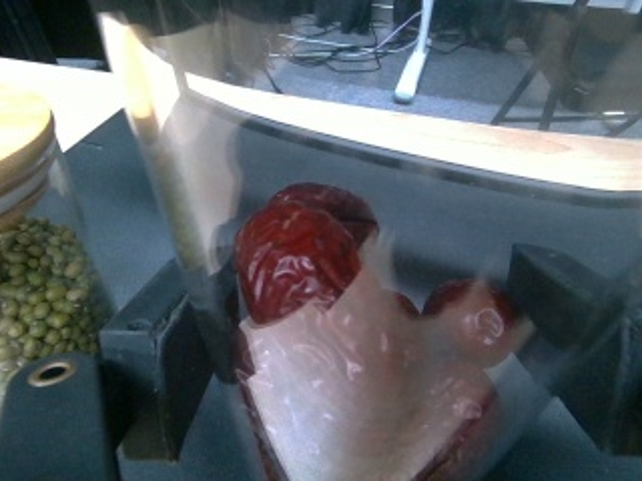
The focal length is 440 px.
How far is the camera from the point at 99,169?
0.32 m

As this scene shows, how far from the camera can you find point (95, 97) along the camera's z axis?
1.305ft

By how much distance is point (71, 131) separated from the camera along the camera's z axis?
35.6cm

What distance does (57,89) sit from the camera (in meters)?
0.41

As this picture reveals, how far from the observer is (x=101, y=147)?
339 millimetres
